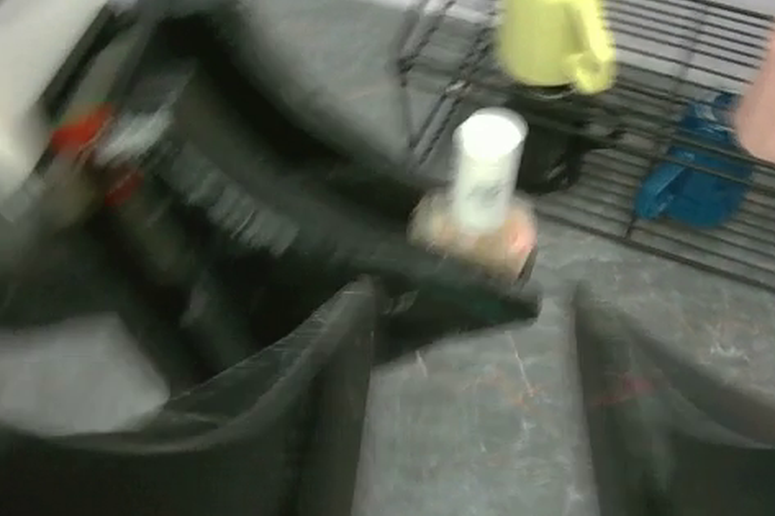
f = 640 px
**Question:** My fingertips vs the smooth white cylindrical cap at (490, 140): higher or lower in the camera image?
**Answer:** lower

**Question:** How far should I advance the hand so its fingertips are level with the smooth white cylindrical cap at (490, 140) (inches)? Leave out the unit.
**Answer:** 1.3

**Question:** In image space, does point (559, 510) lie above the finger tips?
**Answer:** no

